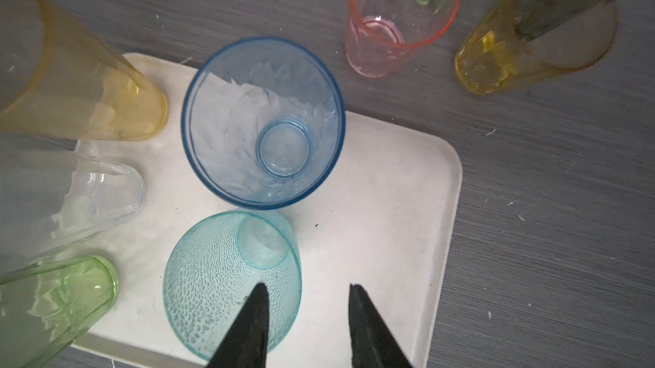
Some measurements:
With respect to the gripper tips, the lateral displacement of the tray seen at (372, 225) is two inches to the right.
Measured along the approach axis, the fingertips are short of the tray by five inches.
